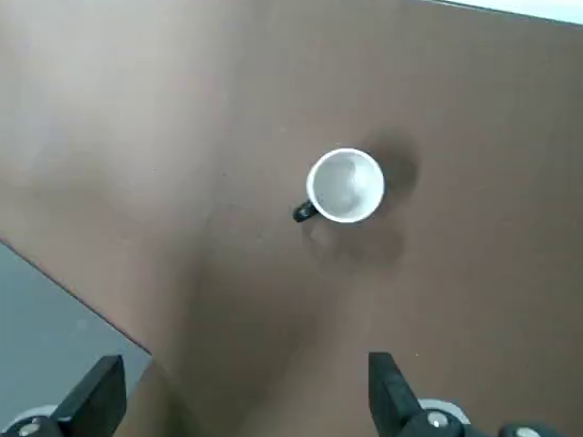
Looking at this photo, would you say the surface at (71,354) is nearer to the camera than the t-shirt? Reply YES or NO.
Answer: Not visible
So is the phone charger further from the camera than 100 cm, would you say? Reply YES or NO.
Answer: Not in this picture
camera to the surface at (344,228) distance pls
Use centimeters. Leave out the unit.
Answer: 62.3
